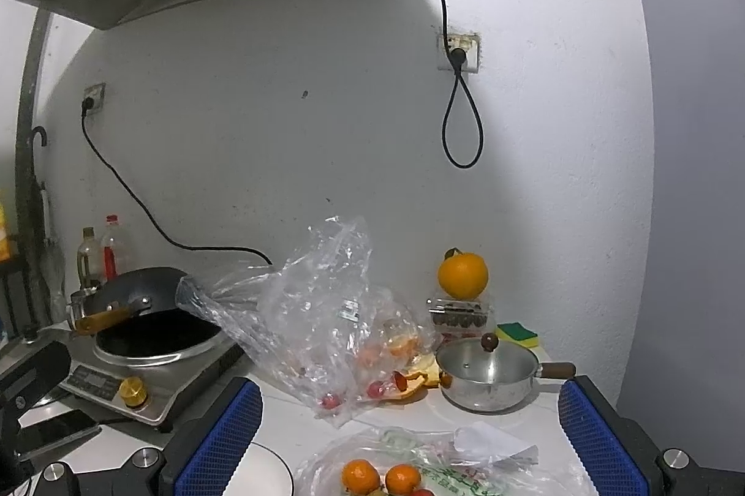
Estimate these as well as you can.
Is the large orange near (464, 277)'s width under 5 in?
yes
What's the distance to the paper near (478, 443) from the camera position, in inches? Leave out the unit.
15
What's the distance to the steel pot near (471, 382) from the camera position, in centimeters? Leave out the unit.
53
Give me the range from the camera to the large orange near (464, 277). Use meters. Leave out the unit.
0.69
